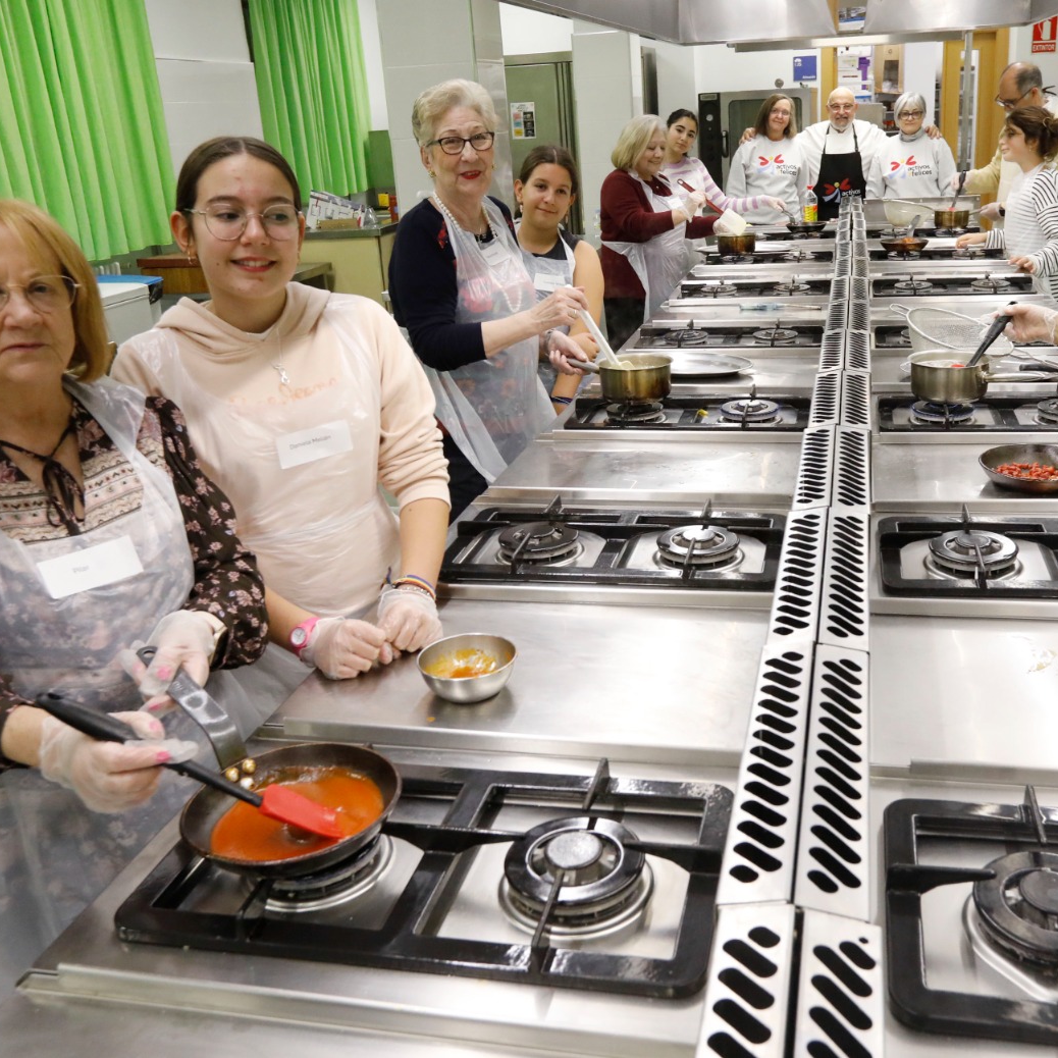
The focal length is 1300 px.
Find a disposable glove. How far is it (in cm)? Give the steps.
Pixel: (108, 761)
Edge pixels: (39, 761), (195, 753)
Apparent size = sqrt((195 - 39)^2 + (761 - 753)^2) = 156 px
Physical size ≈ 15.0 cm
Distance = focal length * physical size / apparent size = 1300 * 15.0 / 156 = 125.0 cm
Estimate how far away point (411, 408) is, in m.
1.875
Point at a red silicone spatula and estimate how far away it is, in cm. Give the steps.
Pixel: (202, 773)
Edge pixels: (39, 701), (345, 835)
Apparent size = sqrt((345 - 39)^2 + (835 - 701)^2) = 334 px
Physical size ≈ 30.2 cm
Distance = focal length * physical size / apparent size = 1300 * 30.2 / 334 = 117.5 cm
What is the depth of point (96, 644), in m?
1.525
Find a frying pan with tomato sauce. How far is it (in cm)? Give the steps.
Pixel: (284, 838)
Edge pixels: (192, 848), (398, 772)
Apparent size = sqrt((398 - 192)^2 + (848 - 772)^2) = 220 px
Physical size ≈ 20.8 cm
Distance = focal length * physical size / apparent size = 1300 * 20.8 / 220 = 122.9 cm
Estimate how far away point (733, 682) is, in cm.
145.6
